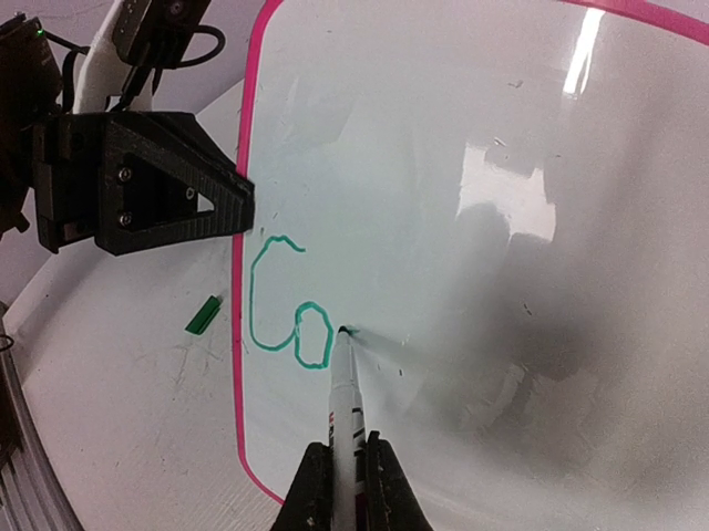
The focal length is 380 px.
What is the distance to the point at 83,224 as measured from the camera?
162 mm

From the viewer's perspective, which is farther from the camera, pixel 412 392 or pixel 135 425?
pixel 135 425

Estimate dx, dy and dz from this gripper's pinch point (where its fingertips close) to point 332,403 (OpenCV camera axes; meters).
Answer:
(-0.006, -0.010, 0.016)

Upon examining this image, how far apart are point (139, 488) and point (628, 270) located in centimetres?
37.2

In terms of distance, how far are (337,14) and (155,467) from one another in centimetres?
34.8

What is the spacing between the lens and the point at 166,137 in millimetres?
148

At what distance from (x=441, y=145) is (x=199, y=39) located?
0.678m

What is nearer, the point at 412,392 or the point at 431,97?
the point at 431,97

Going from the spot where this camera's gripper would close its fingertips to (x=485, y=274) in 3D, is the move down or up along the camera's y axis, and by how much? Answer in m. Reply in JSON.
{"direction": "up", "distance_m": 0.049}

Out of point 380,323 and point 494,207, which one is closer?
point 494,207

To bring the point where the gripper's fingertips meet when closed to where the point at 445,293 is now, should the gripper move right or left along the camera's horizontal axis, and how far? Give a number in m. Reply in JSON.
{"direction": "right", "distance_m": 0.029}

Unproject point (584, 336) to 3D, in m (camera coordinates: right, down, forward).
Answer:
(0.069, 0.020, 0.095)

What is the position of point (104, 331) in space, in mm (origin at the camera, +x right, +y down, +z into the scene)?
(-276, 73, 373)

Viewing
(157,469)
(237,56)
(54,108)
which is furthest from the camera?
(237,56)

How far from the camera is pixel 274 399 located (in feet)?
0.588

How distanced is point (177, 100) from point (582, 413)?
71.8 cm

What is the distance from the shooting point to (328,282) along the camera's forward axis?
14.0 cm

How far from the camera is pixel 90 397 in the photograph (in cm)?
32.8

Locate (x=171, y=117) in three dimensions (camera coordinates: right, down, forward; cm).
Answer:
(-8.6, -7.4, 16.6)

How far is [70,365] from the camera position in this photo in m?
0.358

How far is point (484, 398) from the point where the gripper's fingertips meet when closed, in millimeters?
51

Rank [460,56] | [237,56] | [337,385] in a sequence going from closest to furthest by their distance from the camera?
[460,56]
[337,385]
[237,56]

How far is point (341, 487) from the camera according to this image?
7.8 centimetres

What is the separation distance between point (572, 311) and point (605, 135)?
0.050 meters

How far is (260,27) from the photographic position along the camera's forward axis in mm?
123

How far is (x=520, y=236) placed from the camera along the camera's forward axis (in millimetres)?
99

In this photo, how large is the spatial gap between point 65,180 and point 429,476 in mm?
207
